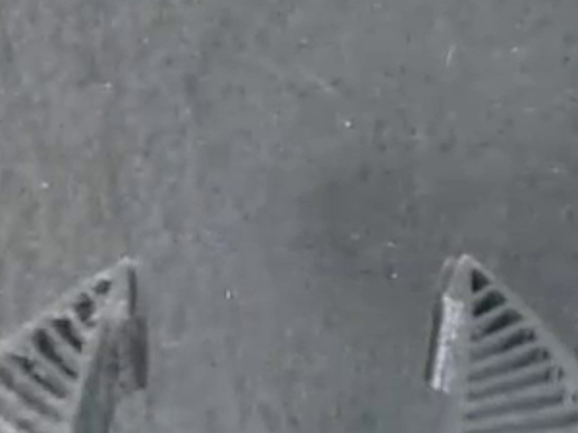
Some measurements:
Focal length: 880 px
(1) Find the depth of pixel <563, 285>. Use cm.
Solution: roughly 16.1 cm
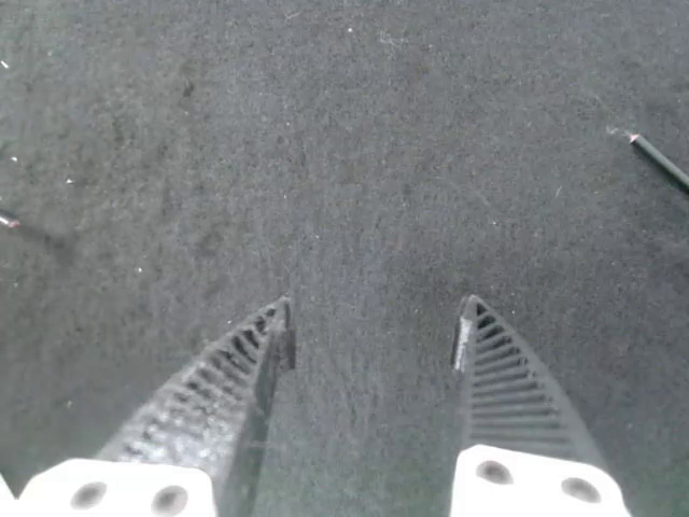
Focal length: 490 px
(2) Find the depth of pixel <371, 234>. Use cm.
Solution: roughly 16.9 cm
